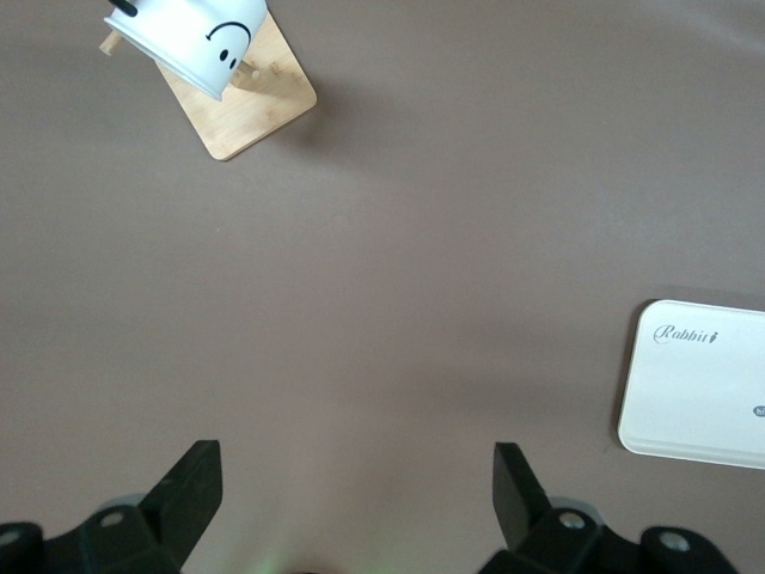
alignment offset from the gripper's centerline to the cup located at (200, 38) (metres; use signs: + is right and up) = -0.127, 0.233
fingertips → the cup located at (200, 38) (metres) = 0.329
